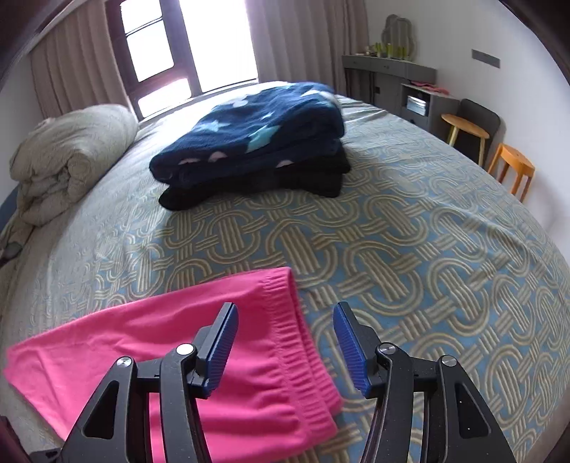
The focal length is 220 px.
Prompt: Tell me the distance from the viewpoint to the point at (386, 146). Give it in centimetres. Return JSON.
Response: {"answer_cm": 37.6}

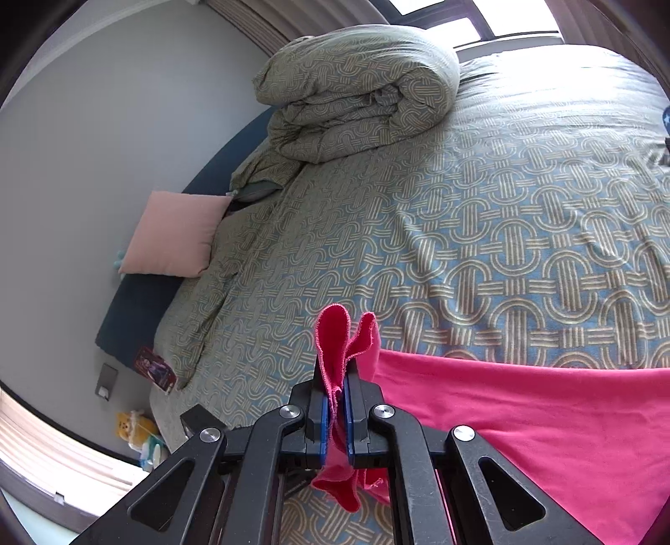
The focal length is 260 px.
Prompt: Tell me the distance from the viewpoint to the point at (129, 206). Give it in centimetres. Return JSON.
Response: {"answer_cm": 83.8}

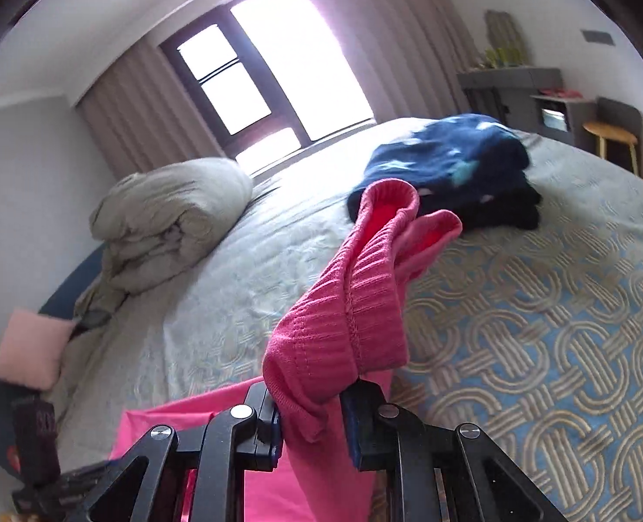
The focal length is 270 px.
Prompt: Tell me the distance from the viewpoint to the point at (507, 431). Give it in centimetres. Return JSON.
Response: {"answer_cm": 13.3}

